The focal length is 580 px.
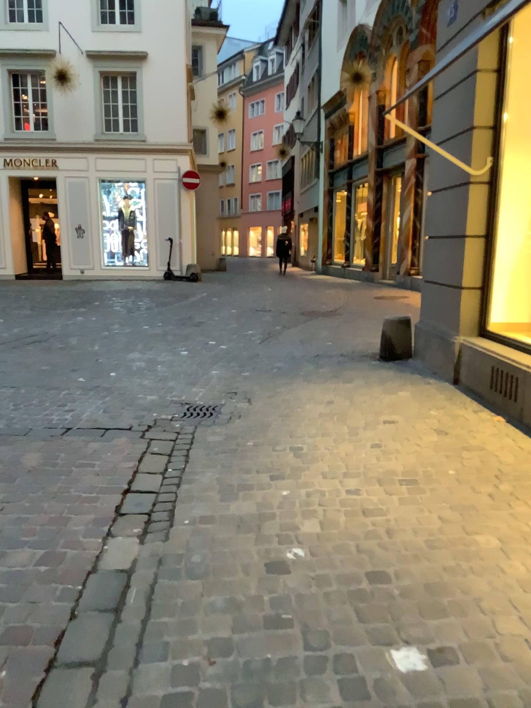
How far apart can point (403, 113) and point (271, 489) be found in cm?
260

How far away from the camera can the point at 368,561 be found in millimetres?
2234

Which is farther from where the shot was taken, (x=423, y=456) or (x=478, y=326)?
(x=478, y=326)

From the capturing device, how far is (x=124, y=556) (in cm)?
233

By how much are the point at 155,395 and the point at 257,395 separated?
2.63 ft

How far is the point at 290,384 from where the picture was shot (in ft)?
15.9

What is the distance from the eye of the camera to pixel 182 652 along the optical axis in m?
1.78

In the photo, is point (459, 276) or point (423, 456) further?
point (459, 276)

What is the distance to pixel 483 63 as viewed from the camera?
443 centimetres

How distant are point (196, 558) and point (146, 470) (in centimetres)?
96

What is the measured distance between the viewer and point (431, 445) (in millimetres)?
3418

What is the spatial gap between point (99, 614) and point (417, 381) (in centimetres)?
344

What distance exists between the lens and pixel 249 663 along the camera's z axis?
5.66 ft

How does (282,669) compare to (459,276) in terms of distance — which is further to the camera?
(459,276)

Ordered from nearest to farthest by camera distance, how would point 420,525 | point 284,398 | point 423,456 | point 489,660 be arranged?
1. point 489,660
2. point 420,525
3. point 423,456
4. point 284,398

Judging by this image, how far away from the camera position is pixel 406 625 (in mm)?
1867

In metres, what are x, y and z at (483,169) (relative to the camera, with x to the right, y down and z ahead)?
(1.69, -1.37, 4.48)

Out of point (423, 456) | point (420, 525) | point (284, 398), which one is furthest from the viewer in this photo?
point (284, 398)

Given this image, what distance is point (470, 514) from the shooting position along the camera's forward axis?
256 cm

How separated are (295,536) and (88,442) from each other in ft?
5.39

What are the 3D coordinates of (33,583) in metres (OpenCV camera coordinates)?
(-0.84, 0.87, 2.12)

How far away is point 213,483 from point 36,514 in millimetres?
859

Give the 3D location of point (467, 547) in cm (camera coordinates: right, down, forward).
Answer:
(80, 79, 230)
